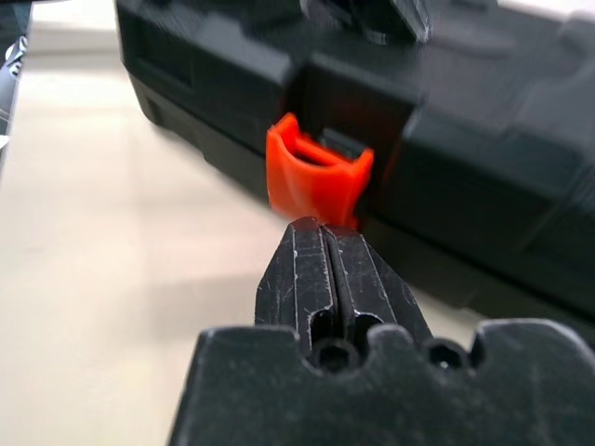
estimated 3D distance, the spot at pixel (214, 321) to the latch at (319, 181) ... 5.2 centimeters.
estimated 3D distance, the spot at pixel (209, 177) to the spot at pixel (259, 242) ... 4.0 centimeters.
estimated 3D distance, the spot at pixel (459, 170) to the spot at pixel (249, 192) ... 8.1 centimeters.
estimated 3D distance, the spot at pixel (191, 285) to the spot at pixel (406, 83) ... 8.7 centimeters.
distant one of the spot at pixel (191, 285), the spot at pixel (459, 170) ... The spot at pixel (191, 285).
camera depth of the latch at (319, 181) ... 9.5 centimeters.
